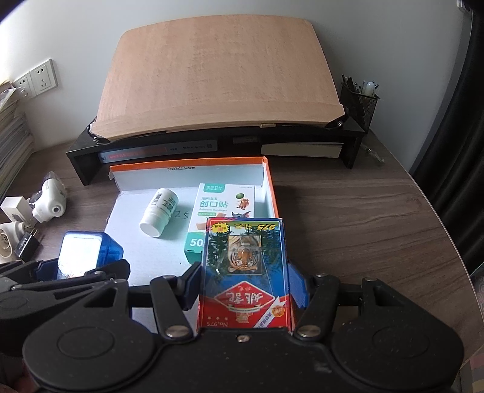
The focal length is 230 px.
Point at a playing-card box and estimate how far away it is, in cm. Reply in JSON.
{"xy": [245, 269], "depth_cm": 13.2}
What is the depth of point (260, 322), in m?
0.113
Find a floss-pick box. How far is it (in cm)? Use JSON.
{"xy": [88, 251], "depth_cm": 15.0}
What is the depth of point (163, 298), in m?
0.076
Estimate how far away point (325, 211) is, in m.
0.292
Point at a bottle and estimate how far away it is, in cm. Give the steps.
Location: (159, 212)
Edges: (146, 206), (170, 218)
Apparent size = sqrt((170 - 146)^2 + (218 - 206)^2) = 27 px
Physical size ≈ 3.2 cm
Depth = focal length * physical size / apparent size = 230 * 3.2 / 27 = 27.3 cm
